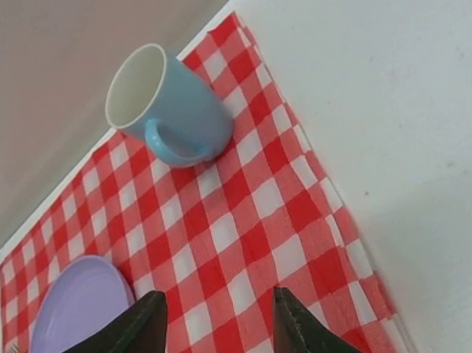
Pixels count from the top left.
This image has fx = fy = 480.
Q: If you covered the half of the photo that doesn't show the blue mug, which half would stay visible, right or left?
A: left
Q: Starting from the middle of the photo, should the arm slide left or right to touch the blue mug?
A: left
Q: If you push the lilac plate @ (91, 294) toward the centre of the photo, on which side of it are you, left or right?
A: left
